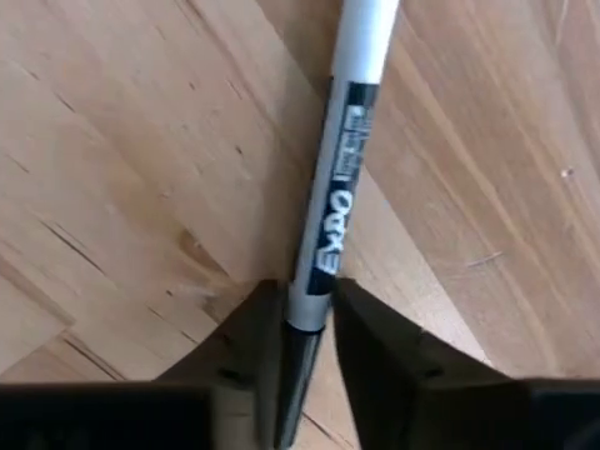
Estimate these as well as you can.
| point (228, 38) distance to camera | 6.6 centimetres |
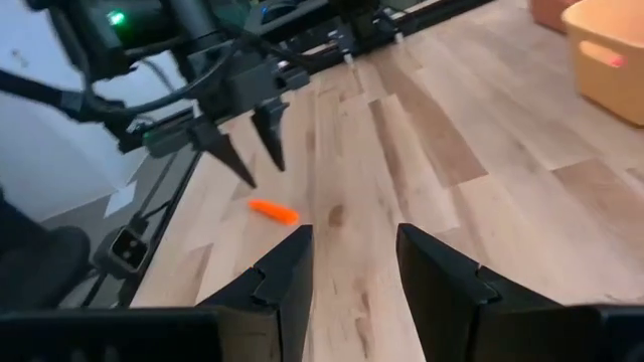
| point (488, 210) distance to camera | 27.7 centimetres |
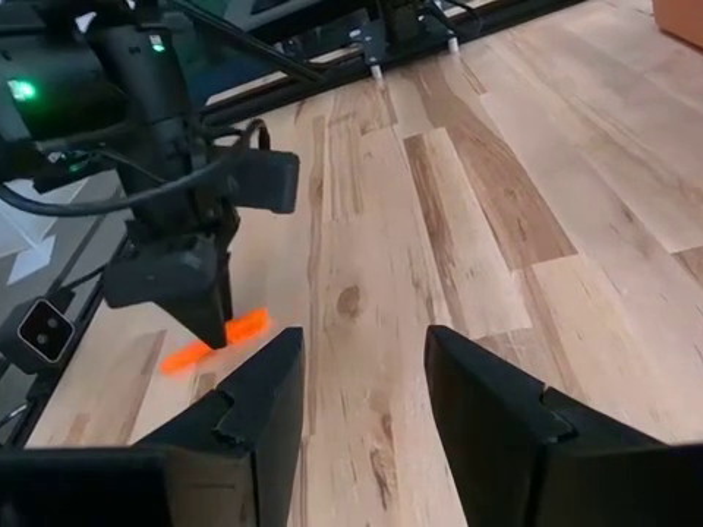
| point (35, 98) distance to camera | 20.1 centimetres |
